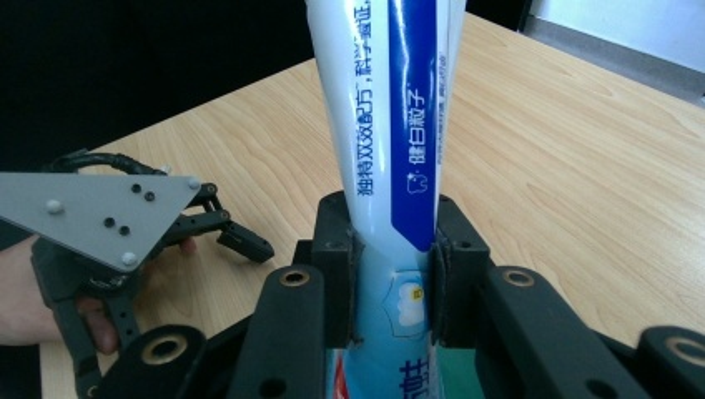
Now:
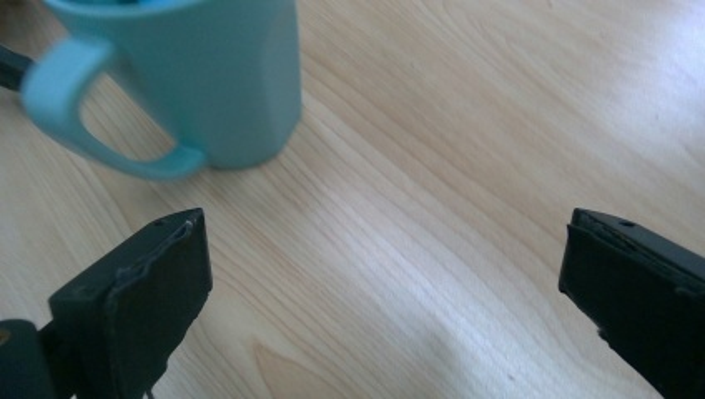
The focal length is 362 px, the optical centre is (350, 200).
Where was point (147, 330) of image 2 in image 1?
on the gripper
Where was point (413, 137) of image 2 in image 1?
out of view
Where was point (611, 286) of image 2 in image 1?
on the gripper
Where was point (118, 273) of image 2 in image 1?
on the gripper
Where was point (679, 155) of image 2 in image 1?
out of view
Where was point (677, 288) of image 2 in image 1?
on the gripper
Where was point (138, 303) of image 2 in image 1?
on the gripper
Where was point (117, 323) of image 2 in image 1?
on the gripper
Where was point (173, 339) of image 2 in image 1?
on the gripper
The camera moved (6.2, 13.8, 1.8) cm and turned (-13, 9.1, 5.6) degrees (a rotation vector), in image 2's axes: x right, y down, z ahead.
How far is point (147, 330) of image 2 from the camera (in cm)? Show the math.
Match in image 1: it moves with the camera, so can't triangulate
Depth by eye: about 6.4 cm
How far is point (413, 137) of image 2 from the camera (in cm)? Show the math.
Match in image 1: out of view, so can't triangulate
Depth by eye: about 20.3 cm
